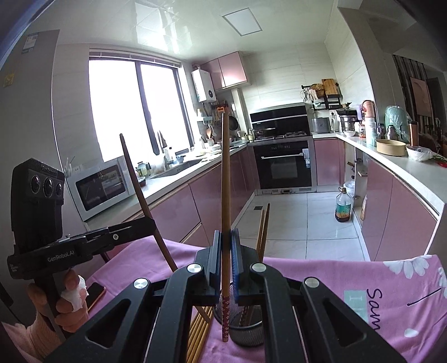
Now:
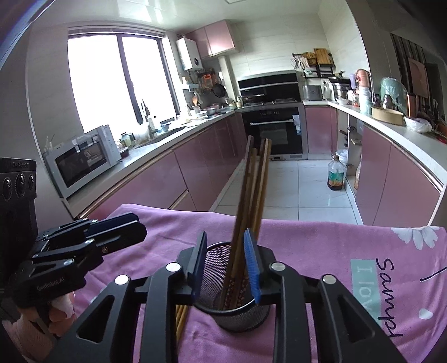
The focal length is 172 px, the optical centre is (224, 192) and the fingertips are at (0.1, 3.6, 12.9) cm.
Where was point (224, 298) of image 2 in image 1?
[239, 319]
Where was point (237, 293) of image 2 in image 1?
[250, 317]
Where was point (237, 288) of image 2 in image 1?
[249, 312]
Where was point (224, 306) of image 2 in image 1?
[238, 325]
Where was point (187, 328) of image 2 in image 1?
[207, 344]
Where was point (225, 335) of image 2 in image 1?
[239, 349]
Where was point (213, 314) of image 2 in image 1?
[229, 328]
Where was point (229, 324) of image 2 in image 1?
[241, 339]
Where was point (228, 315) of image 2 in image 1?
[240, 330]
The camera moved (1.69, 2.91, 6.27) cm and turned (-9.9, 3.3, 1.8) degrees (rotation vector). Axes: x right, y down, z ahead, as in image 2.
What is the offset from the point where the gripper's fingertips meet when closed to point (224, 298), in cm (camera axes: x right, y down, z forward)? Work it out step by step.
Same point in image 1: (239, 319)
Lens distortion: too large to triangulate
Depth: about 17.0 cm
Right of the camera: about 0.0 cm
Down from the camera: about 12.2 cm
From the fingertips = (right, down, depth) - fingertips = (0.0, 12.2, 17.0) - (0.1, 3.6, 12.9) = (-0.1, 8.6, 4.1) cm
Is that point where the fingertips would close? no
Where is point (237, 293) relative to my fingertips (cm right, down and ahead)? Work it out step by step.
Same point in image 1: (250, 317)
Lens distortion: too large to triangulate
Depth: about 16.6 cm
Right of the camera: about 1.4 cm
Down from the camera: about 11.2 cm
From the fingertips = (right, down, depth) - fingertips = (1.4, 11.2, 16.6) - (0.1, 3.6, 12.9) = (1.3, 7.6, 3.7) cm
Is that point where the fingertips would close? no
